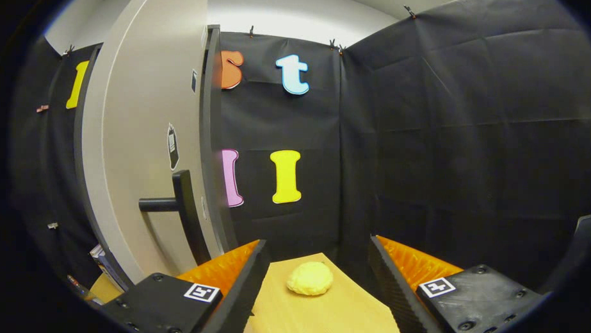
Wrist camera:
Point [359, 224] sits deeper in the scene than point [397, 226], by 9 inches.
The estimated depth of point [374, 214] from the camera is 34 inches.
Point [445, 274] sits 3 inches from the camera.
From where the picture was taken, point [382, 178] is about 32 inches away.
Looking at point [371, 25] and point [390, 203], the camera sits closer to point [390, 203].
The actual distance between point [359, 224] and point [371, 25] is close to 61 inches.
